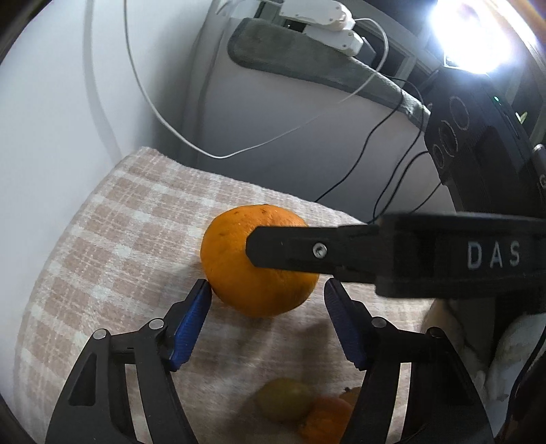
<question>distance camera the spot at pixel (122, 309)
(in inches)</question>
<answer>Around 4.2 in.</answer>
<question>Depth order question: does the spot at pixel (125, 123) come after the spot at pixel (426, 209) going away from the camera?</question>
<answer>No.</answer>
<question>how much further is the spot at pixel (199, 204) than the spot at pixel (220, 269) from the cam
(in inches)</question>
<answer>Around 3.4 in.</answer>
<question>Which of the spot at pixel (98, 269) or the spot at pixel (367, 209) is the shorter distance from the camera?</question>
<answer>The spot at pixel (98, 269).</answer>
<question>What's the spatial distance between the spot at pixel (125, 123) and the spot at pixel (199, 204) in inches?</question>
<answer>Around 5.1 in.</answer>
